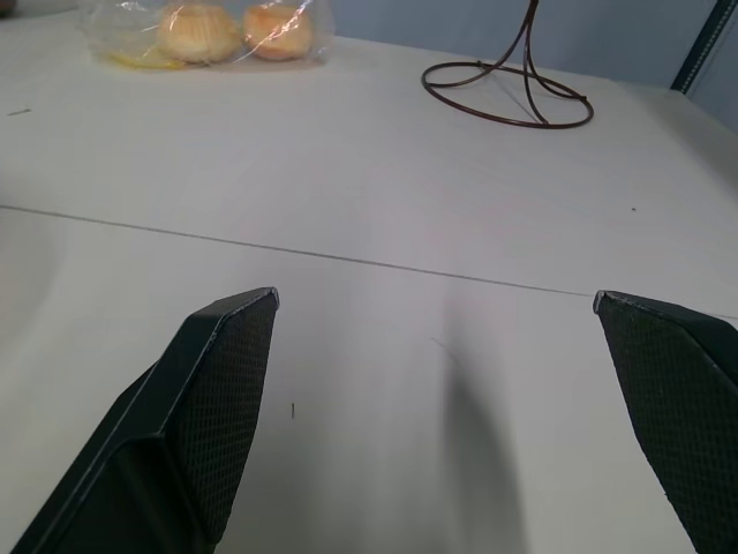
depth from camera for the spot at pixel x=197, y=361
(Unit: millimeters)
66
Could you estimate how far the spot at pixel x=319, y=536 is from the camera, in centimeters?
12.2
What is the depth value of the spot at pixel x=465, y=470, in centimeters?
14.4
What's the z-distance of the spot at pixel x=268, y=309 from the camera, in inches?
3.8
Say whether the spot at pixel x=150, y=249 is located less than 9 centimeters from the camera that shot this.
no
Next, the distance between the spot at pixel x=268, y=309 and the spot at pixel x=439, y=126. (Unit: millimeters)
327
